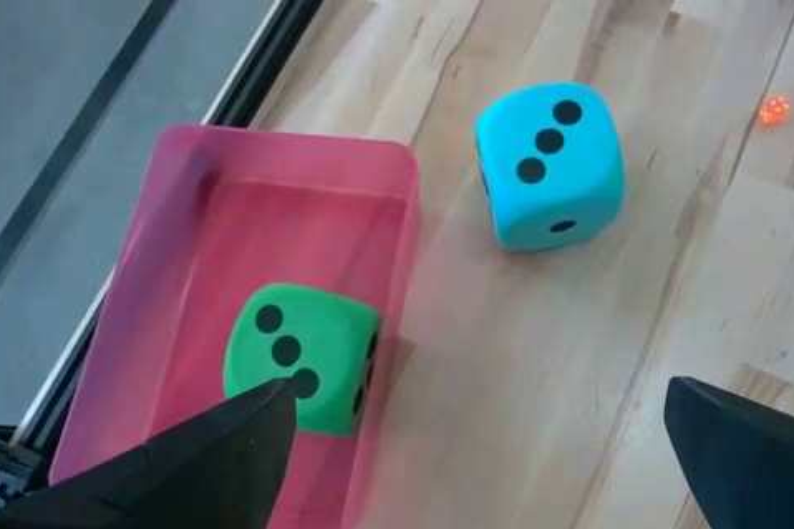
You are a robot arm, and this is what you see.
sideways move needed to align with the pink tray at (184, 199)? left 7.8 inches
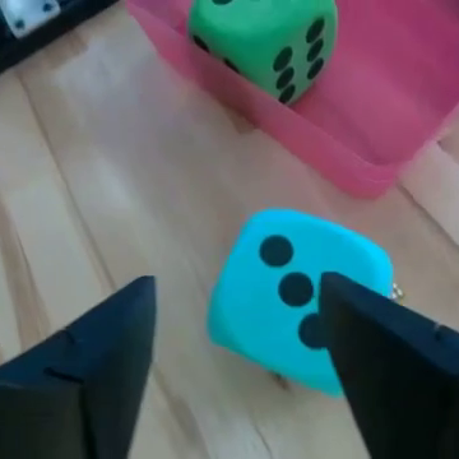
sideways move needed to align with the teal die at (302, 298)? right 1.4 inches
